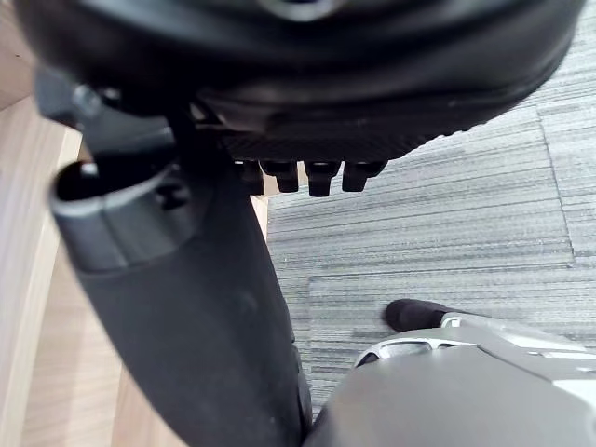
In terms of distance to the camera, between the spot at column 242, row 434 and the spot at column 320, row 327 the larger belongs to the spot at column 320, row 327.
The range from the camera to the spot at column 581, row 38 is 57 cm.
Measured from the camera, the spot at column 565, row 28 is 5 cm away.
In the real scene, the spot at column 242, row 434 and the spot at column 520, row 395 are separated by 10 cm, point to point.
